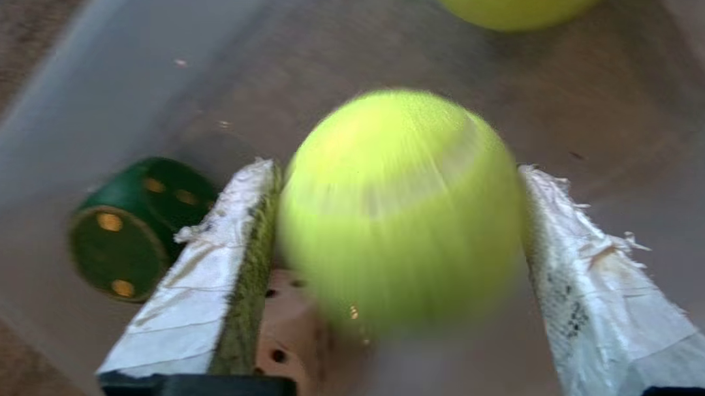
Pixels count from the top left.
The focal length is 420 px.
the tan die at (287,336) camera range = 19 centimetres
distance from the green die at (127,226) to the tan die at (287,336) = 8 centimetres
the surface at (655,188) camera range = 19 centimetres
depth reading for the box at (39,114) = 24 centimetres
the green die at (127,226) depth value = 17 centimetres
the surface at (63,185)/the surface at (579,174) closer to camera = the surface at (579,174)
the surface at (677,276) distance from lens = 20 centimetres
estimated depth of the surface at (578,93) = 18 centimetres
